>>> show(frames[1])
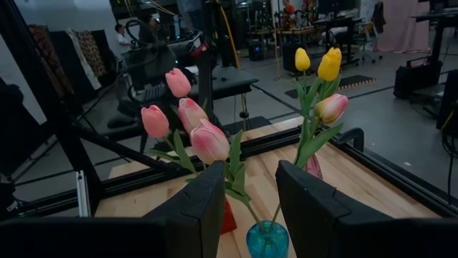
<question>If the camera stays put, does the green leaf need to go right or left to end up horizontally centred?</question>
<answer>left</answer>
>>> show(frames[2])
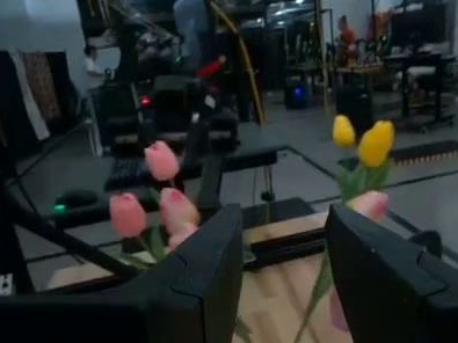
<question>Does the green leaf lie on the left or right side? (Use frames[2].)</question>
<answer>right</answer>
